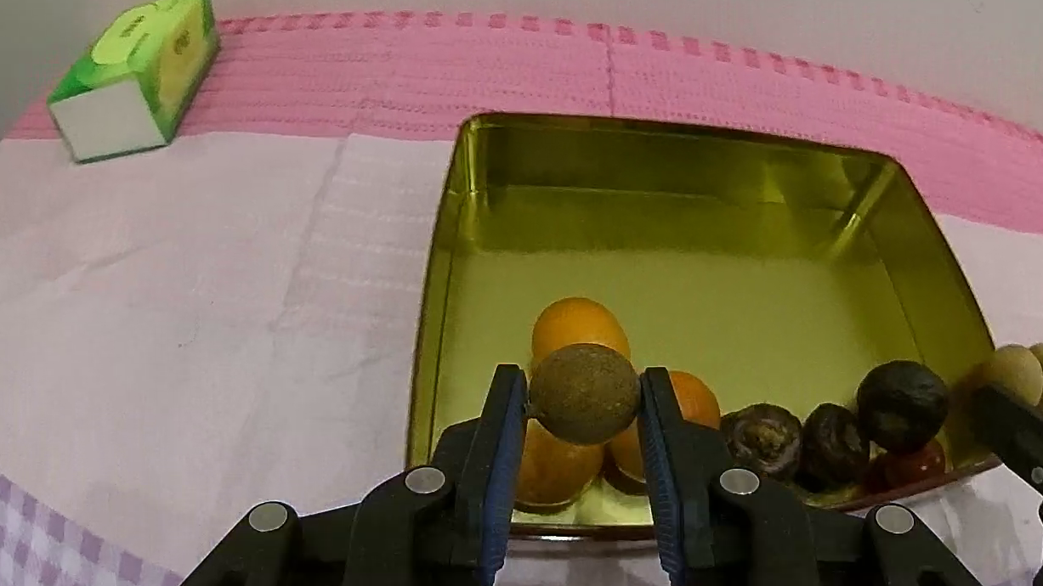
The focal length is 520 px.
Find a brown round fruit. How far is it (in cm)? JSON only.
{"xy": [583, 388], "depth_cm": 10.8}
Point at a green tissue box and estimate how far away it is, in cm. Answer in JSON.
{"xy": [144, 59], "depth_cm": 23.2}
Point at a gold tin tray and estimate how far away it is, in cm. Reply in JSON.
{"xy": [762, 265], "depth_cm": 25.4}
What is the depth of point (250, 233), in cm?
23.2
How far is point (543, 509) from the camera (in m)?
0.169
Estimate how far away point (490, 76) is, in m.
0.333
